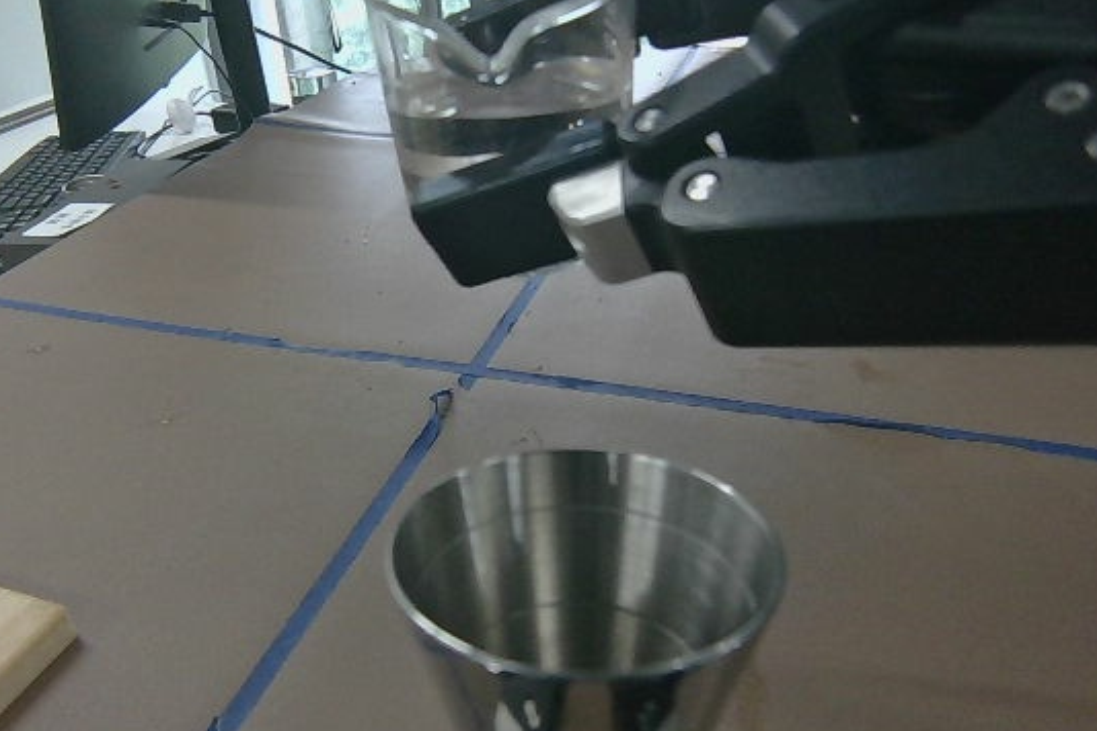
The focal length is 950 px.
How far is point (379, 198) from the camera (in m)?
0.815
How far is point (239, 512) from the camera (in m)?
0.464
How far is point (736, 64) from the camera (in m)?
0.136
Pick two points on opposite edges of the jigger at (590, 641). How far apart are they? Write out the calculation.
True size ≈ 5.8 cm
Edge pixels: (422, 641), (754, 641)
Apparent size = 754 − 422 = 332 px
